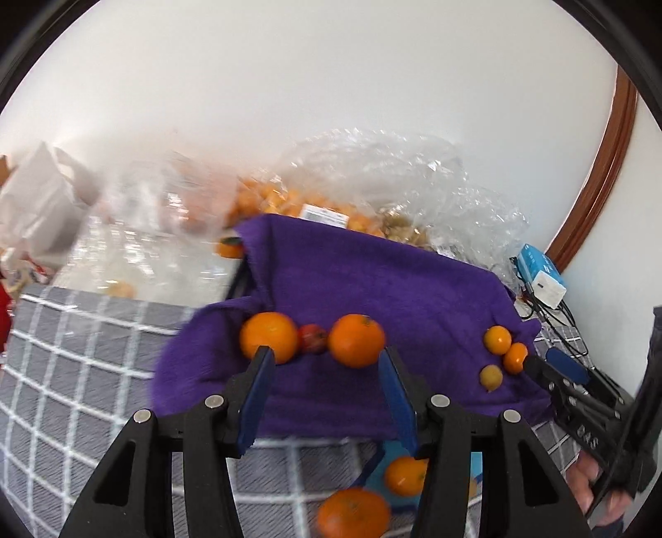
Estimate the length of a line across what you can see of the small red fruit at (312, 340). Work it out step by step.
Real size ≈ 2.2 cm
Edge pixels: (312, 324), (312, 353)
Apparent size = 353 − 324 = 29 px
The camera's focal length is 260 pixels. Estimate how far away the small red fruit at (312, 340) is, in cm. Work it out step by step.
Depth = focal length × real size ÷ apparent size = 260 × 2.2 ÷ 29 = 19.7 cm
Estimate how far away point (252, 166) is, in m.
0.344
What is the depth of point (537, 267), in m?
0.379
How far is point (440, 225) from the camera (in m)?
0.340
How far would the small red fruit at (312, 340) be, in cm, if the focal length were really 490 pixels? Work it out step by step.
Depth = focal length × real size ÷ apparent size = 490 × 2.2 ÷ 29 = 37.2 cm
